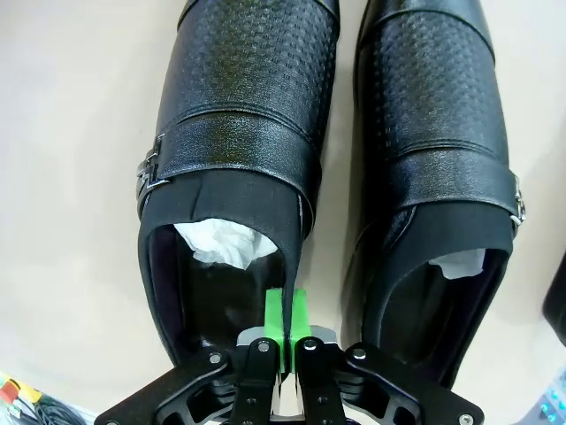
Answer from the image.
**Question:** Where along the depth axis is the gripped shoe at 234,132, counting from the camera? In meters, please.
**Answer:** 0.105

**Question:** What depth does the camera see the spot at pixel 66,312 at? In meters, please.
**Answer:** 0.235

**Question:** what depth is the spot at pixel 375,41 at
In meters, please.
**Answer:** 0.140

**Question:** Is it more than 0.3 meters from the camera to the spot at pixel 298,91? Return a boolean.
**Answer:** False

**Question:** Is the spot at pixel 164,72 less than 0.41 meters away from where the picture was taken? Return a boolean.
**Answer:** True

